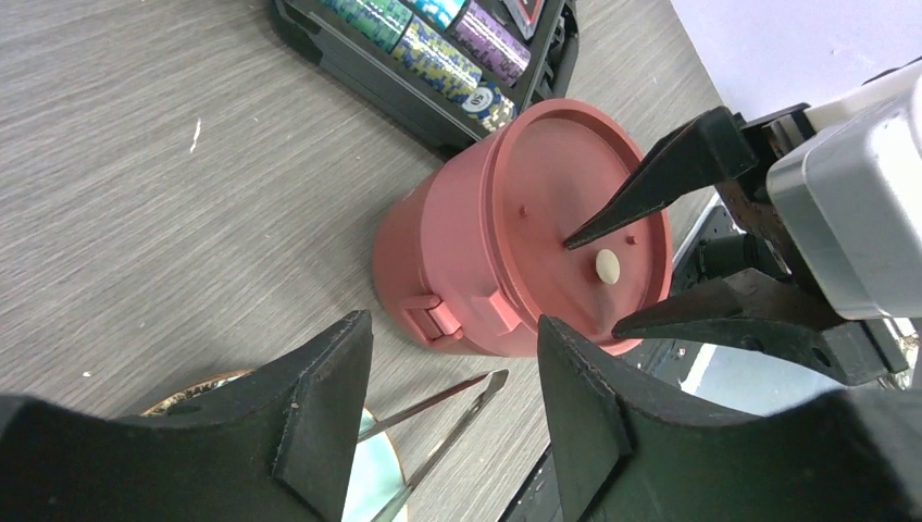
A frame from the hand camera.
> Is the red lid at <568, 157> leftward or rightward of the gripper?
From what I can see, right.
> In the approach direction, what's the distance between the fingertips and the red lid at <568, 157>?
Estimated 13.9 centimeters.
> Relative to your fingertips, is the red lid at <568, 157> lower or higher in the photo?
In the photo, the red lid at <568, 157> appears higher than the fingertips.
